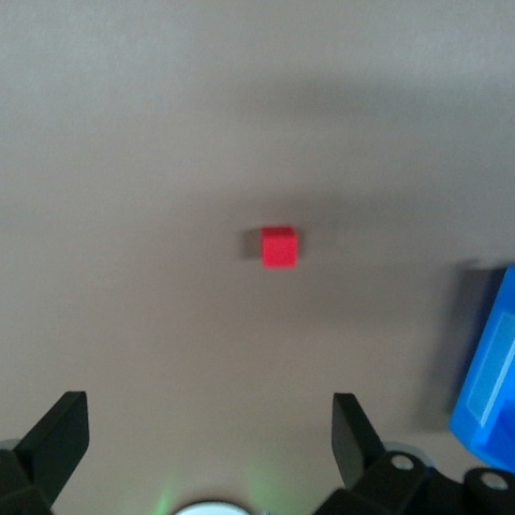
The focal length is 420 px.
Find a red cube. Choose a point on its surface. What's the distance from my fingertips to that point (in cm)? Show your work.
Where the fingertips would meet: at (211, 419), depth: about 16.4 cm
Red cube: at (278, 240), depth: about 43.0 cm
Ahead = object depth - fingertip depth = 43.0 - 16.4 = 26.6 cm
Right of the fingertips: about 5.3 cm
Down from the fingertips: about -8.4 cm
Total distance = sqrt(ahead^2 + right^2 + down^2) = sqrt(26.6^2 + 5.3^2 + (-8.4)^2) = 28.4 cm
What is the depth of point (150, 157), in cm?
42.0
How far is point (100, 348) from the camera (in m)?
0.512
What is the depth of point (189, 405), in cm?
55.5
